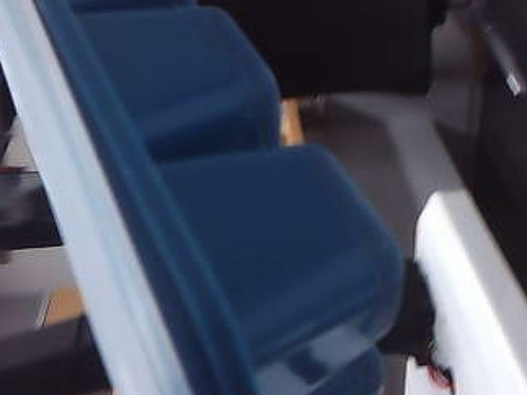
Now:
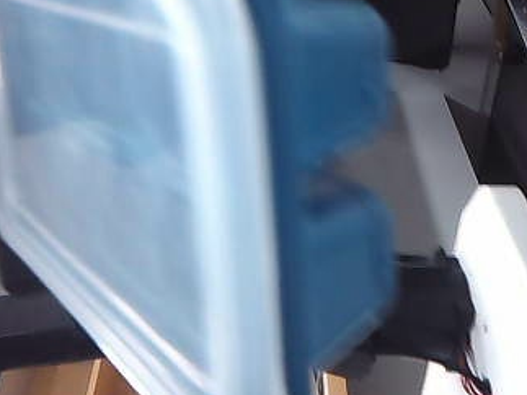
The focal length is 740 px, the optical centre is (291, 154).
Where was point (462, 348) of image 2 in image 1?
[428, 343]
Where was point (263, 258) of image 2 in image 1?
moved
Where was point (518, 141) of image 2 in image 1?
[507, 158]
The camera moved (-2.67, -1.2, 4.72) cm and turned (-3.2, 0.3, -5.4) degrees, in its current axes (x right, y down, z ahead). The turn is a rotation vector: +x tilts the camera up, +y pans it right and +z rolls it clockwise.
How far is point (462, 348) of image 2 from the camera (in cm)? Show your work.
Same point in image 1: (428, 343)
Lens distortion: small
Corrected for the turn = (428, 343) rotated by (3.2, -0.3, 5.4) degrees = (406, 311)
Parallax in x = 406 - 462 = -56 px
Pixels from centre = 406 - 291 = 115 px
Depth = (focal length · move right - pixels from centre · move ahead) / parallax = (740 · (-2.67) - 115 · 4.72) / (-56) = (-1975.8 - 542.8) / (-56) = -2518.6 / (-56) = 45.0 cm
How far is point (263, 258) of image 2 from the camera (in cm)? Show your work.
Same point in image 1: it moved, so can't triangulate
Estimated depth ≈ 9.2 cm
